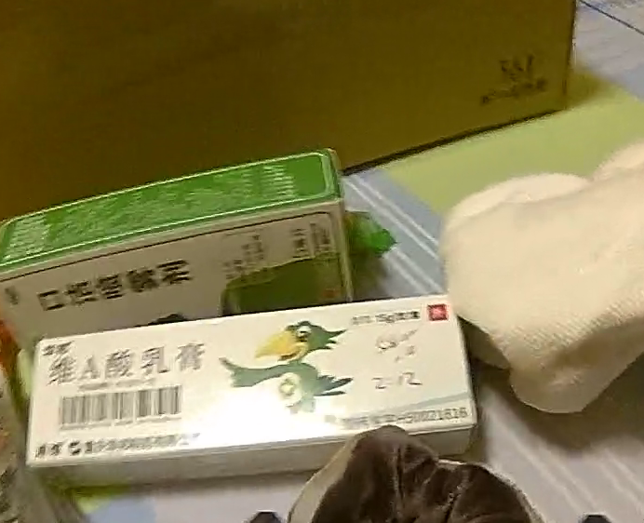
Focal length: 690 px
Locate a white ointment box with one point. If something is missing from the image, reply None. [255, 396]
